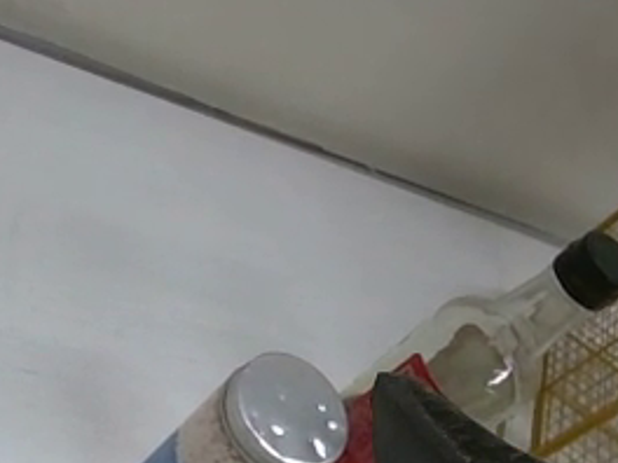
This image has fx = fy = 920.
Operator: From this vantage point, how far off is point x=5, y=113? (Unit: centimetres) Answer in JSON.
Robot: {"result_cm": 60.9}
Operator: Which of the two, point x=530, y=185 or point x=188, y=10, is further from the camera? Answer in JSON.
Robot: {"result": "point x=530, y=185"}
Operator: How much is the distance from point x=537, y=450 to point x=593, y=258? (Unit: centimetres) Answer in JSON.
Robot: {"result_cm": 30.4}
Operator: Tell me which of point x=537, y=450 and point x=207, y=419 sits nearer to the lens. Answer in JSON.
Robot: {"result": "point x=207, y=419"}
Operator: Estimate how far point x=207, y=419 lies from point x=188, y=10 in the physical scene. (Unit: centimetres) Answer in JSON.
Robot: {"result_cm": 38.4}
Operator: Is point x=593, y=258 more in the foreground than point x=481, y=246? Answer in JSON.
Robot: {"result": true}
